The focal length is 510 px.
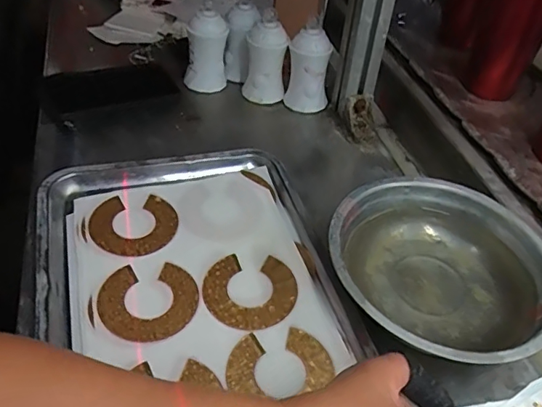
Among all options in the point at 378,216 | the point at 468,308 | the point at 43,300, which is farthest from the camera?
the point at 378,216

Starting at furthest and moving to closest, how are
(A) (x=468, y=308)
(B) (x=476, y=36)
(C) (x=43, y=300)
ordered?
(B) (x=476, y=36)
(A) (x=468, y=308)
(C) (x=43, y=300)

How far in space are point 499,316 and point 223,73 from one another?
1.516 feet

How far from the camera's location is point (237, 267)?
47.9 cm

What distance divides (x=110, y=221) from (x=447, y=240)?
0.341m

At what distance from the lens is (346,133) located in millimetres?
664

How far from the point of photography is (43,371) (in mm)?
269

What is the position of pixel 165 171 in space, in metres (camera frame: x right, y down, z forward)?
(-0.115, -0.034, 0.552)

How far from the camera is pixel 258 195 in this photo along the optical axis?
1.790 ft

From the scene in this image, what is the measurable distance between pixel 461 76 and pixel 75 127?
0.554 metres

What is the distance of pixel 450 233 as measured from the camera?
52.1cm

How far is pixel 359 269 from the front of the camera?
47.9cm

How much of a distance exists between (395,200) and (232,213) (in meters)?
0.169

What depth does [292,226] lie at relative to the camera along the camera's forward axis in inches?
20.52

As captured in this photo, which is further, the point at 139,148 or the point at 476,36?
the point at 476,36

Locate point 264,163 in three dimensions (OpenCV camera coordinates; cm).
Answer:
(-0.8, -4.5, 57.3)

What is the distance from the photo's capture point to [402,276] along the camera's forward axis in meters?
0.489

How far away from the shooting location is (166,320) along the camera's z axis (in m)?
0.430

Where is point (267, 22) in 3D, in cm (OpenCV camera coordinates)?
(-0.4, -23.3, 65.0)

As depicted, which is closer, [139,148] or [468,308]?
[468,308]

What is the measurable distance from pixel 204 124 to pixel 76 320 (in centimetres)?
34.9

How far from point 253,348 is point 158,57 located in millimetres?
484

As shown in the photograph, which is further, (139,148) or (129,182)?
(139,148)
